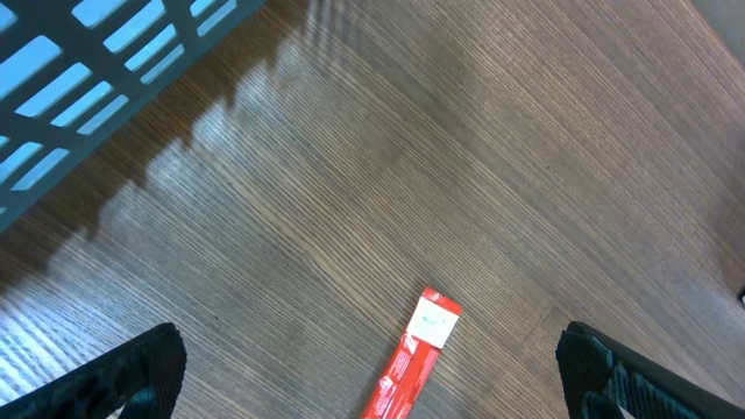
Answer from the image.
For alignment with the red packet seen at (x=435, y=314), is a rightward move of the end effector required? Yes.
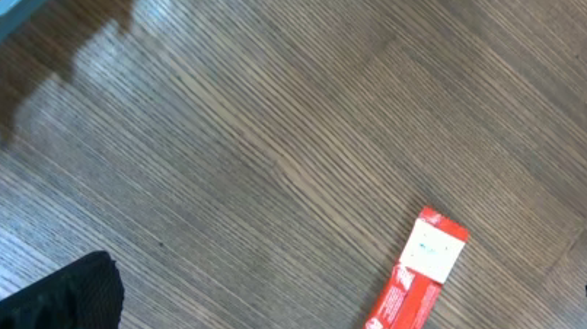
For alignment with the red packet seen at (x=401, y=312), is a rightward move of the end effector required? Yes.
